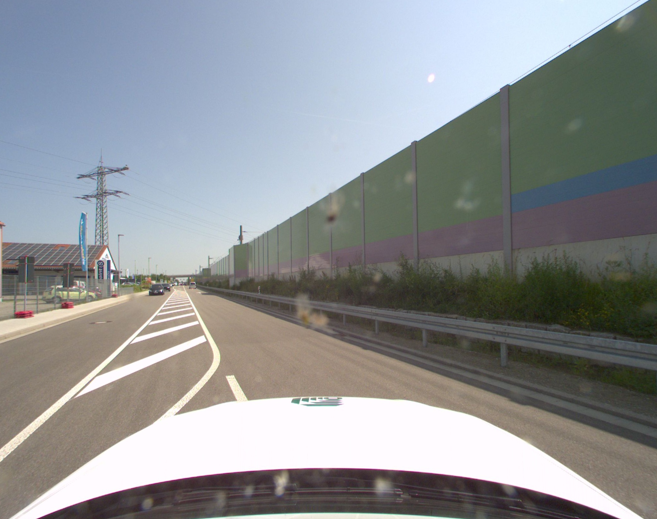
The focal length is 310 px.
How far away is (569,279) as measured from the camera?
673 centimetres

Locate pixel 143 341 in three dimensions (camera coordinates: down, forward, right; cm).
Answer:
(222, 824, -510)

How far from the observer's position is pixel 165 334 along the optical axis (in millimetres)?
9216

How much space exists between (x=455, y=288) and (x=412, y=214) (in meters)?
4.24

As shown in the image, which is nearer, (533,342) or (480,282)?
(533,342)

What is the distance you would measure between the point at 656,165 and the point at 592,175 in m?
1.03

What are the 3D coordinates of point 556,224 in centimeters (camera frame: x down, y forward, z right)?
(-83, 804, 556)

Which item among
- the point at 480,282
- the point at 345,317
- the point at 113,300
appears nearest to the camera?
the point at 480,282

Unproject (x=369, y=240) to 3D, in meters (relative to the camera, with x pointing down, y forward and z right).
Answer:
(-0.87, 15.42, 1.94)

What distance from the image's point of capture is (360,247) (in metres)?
16.2

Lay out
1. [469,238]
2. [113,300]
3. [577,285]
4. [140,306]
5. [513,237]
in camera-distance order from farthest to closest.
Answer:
[113,300] → [140,306] → [469,238] → [513,237] → [577,285]

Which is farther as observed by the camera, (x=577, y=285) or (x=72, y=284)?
(x=72, y=284)

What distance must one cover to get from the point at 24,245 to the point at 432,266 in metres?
69.5

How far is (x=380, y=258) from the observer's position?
1453 cm

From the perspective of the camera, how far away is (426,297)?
10.4 m

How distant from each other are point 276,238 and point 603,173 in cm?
2543

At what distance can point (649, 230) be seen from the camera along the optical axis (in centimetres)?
652

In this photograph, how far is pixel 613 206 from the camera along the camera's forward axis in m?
7.07

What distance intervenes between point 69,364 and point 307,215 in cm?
1813

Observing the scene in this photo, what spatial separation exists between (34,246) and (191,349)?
65.1 meters

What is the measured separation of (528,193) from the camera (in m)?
8.67

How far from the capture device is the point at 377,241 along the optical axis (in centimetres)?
1487

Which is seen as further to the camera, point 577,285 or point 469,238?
point 469,238
